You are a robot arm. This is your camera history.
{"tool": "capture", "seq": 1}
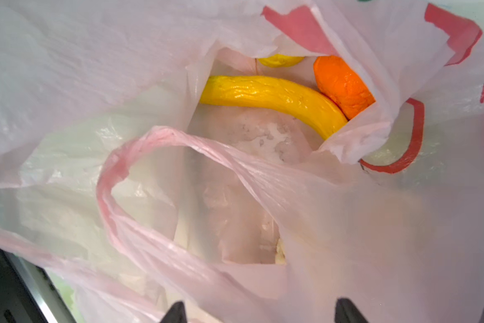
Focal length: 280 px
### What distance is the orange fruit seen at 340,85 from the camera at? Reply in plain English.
Looking through the camera, the orange fruit seen at 340,85 is about 10.3 inches away.

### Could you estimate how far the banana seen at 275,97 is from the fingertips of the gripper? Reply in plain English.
From the end effector fingertips to the banana seen at 275,97 it is 8.0 inches.

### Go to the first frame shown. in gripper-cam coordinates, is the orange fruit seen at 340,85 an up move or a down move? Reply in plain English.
In the camera picture, the jaws need to travel toward the orange fruit seen at 340,85 by going up.

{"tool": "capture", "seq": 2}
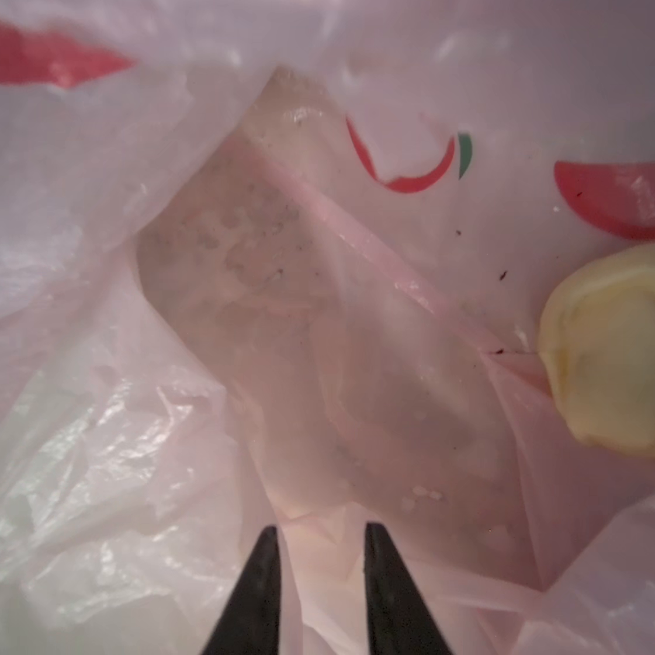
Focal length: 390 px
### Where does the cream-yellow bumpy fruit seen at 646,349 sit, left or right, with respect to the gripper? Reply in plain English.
Relative to my fingers, the cream-yellow bumpy fruit seen at 646,349 is on my right.

